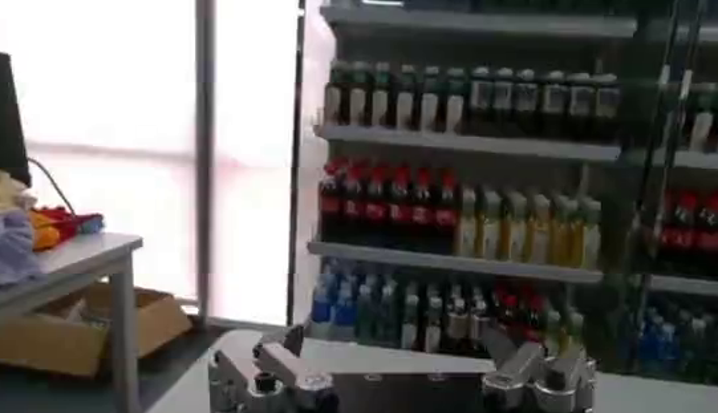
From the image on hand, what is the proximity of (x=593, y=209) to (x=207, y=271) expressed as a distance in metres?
1.686

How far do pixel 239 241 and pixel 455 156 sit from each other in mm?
1108

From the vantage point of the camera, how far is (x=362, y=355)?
570 mm

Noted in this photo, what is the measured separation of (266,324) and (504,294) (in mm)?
1241

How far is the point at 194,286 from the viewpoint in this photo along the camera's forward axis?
7.155 ft

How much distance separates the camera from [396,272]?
5.090 feet

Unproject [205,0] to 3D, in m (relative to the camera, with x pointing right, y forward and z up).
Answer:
(-0.661, 1.932, 0.883)

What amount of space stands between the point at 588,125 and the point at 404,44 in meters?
0.679

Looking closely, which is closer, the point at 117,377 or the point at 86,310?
the point at 117,377

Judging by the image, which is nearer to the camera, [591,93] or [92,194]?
[591,93]

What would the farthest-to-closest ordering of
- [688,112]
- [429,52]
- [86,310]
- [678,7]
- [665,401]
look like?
[86,310] > [429,52] > [688,112] > [678,7] > [665,401]

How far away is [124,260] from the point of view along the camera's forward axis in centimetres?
103.1

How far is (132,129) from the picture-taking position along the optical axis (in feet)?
6.963

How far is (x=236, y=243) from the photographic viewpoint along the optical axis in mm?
2114

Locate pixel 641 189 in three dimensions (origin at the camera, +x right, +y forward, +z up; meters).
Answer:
(0.726, 1.101, 0.044)

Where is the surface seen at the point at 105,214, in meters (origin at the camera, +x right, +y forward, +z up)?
(-1.263, 2.207, -0.042)

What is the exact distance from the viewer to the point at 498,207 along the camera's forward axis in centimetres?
129.8

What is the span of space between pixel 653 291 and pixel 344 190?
1.107 metres

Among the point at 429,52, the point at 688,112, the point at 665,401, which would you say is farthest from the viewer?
the point at 429,52

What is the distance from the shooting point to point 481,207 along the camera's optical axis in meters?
1.329

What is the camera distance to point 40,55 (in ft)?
7.020

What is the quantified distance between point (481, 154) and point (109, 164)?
1756mm

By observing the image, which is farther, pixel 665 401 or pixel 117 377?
pixel 117 377
